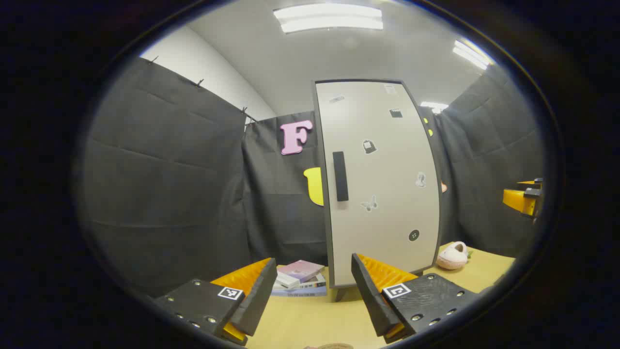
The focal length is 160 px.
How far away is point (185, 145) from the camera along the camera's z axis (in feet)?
2.325

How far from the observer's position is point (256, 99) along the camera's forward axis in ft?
7.873

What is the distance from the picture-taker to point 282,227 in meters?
1.029

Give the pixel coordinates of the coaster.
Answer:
(329,346)

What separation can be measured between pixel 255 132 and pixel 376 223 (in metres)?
1.339

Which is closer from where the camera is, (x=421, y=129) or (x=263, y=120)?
(x=421, y=129)

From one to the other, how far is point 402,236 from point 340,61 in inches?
103.18

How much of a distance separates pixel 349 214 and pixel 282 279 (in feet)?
1.551

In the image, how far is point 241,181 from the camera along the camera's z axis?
3.805 ft

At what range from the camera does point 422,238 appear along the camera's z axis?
37.9cm

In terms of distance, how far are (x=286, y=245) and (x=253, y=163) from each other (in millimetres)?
776

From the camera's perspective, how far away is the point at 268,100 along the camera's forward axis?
2.807 m

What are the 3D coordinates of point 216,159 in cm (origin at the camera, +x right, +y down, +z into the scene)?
(-66.9, -13.0, 96.4)

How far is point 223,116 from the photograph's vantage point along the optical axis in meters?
1.081

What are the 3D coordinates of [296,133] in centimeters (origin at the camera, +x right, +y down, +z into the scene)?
(-11.6, -41.6, 131.3)

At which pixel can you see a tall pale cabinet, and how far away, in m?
[382,194], 0.430 m

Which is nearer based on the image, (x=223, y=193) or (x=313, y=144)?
(x=223, y=193)

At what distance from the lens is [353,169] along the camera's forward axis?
1.489ft

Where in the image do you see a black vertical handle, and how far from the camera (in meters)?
[340,176], 0.448 meters

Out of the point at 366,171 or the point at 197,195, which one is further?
the point at 197,195
